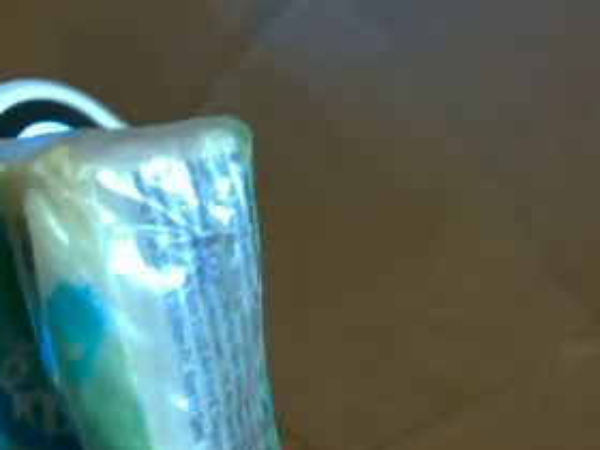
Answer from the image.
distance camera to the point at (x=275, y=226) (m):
0.24
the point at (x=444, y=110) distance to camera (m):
0.21
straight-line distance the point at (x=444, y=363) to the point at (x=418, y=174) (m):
0.08
